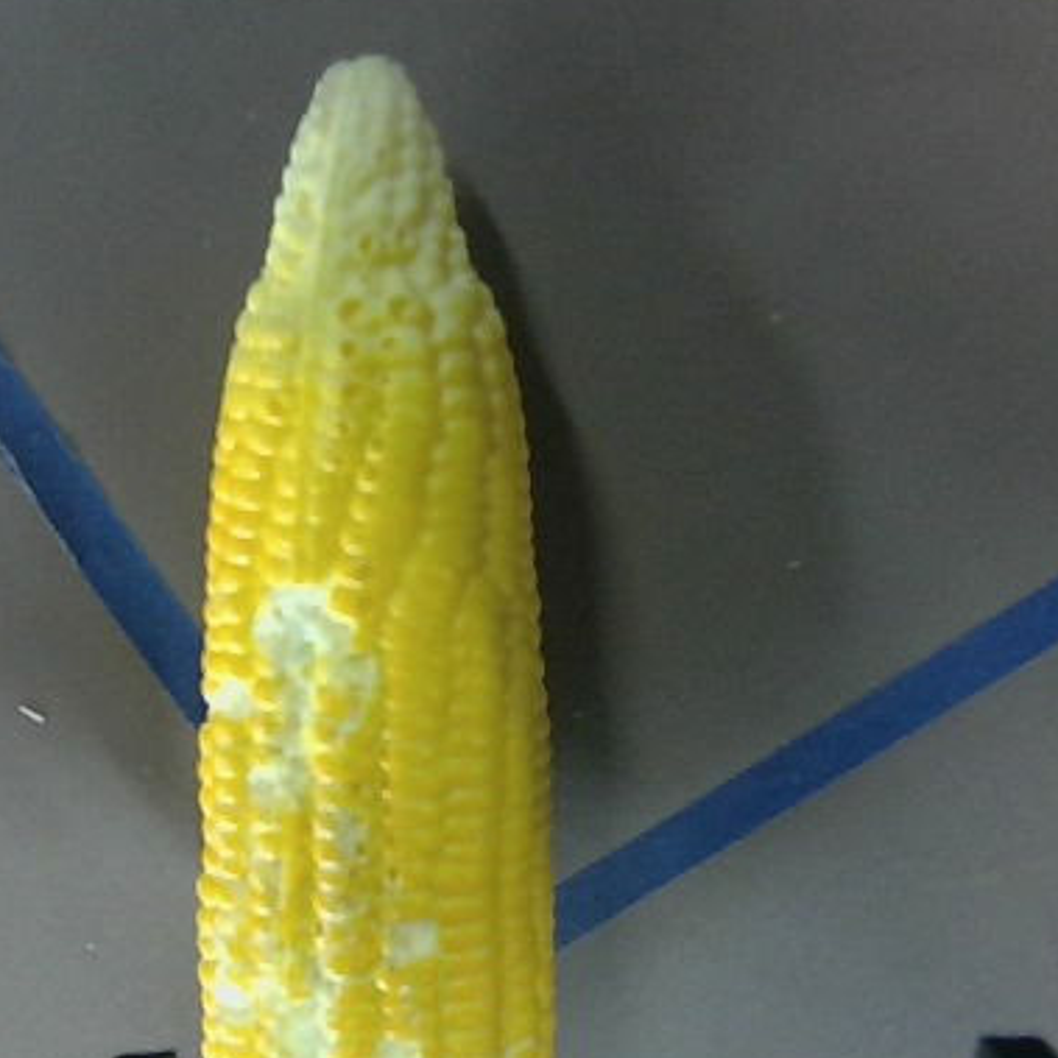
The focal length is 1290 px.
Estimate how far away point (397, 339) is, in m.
0.161
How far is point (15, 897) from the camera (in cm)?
21.3
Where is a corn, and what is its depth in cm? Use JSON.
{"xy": [378, 877], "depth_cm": 16.0}
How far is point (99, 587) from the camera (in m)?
0.202
